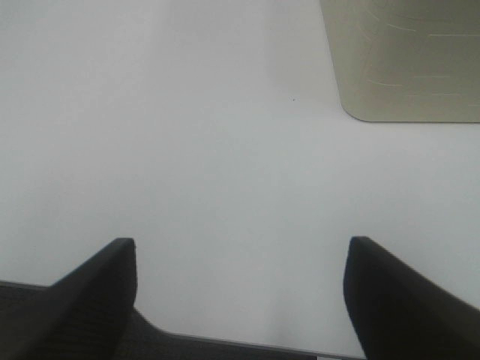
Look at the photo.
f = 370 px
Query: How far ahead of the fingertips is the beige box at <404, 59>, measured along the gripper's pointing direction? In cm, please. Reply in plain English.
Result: The approach-axis offset between the TCP and the beige box at <404, 59> is 23.8 cm.
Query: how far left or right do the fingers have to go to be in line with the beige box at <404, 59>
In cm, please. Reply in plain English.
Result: The sideways correction needed to align the end effector with the beige box at <404, 59> is 14.9 cm to the right.
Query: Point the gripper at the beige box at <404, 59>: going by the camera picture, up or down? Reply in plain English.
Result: In the camera picture, the jaws need to travel toward the beige box at <404, 59> by going up.
